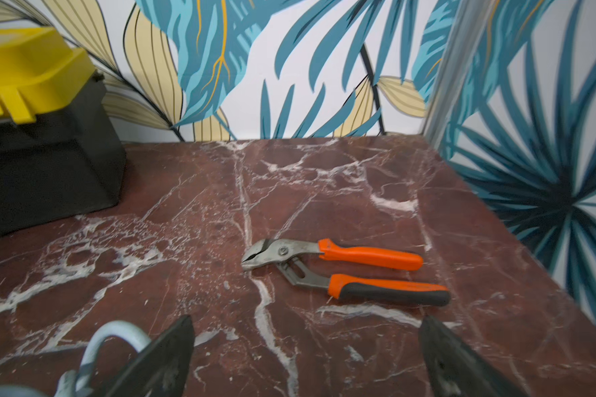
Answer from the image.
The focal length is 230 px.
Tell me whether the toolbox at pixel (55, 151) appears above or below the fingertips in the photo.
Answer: Above.
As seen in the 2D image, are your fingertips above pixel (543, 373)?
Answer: Yes.
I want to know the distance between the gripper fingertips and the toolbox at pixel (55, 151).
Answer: 12.8 in.
